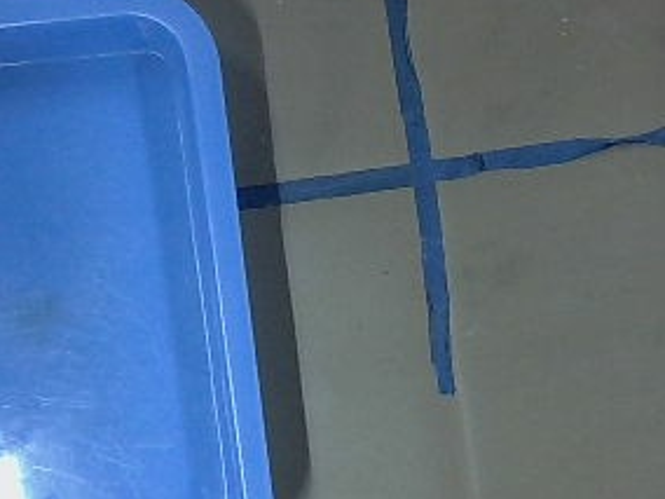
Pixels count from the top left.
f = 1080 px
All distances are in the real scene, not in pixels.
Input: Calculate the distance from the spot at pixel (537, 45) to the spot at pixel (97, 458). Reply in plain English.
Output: Straight-line distance, the spot at pixel (537, 45) to the spot at pixel (97, 458): 27.5 cm.
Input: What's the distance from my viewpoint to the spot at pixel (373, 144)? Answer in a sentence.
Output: The spot at pixel (373, 144) appears at a camera distance of 48.7 cm.
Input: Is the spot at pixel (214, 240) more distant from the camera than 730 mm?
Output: No
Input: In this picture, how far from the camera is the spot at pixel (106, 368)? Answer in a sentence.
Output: Relative to the camera, the spot at pixel (106, 368) sits at a depth of 50.4 cm.
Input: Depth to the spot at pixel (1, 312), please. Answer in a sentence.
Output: The camera is separated from the spot at pixel (1, 312) by 50.5 cm.
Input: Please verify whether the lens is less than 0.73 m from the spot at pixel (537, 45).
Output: Yes
